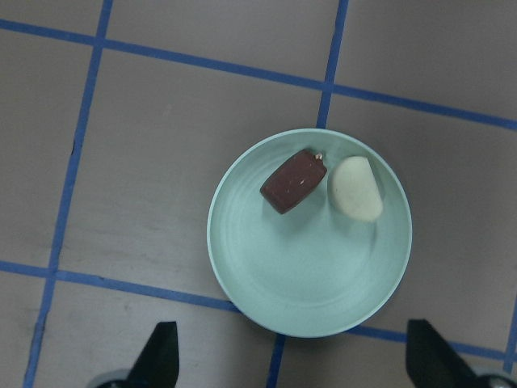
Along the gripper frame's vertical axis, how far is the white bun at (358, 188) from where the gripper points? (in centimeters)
up by 4 cm
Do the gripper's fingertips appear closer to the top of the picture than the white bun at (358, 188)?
no
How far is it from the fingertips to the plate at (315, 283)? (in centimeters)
roughly 23 cm
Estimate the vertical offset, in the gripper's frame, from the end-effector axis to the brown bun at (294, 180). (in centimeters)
up by 5 cm
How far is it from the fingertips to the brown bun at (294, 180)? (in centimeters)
roughly 20 cm
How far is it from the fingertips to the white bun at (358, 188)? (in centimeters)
roughly 21 cm
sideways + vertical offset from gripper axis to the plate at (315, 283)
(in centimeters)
right by 4 cm, down by 6 cm
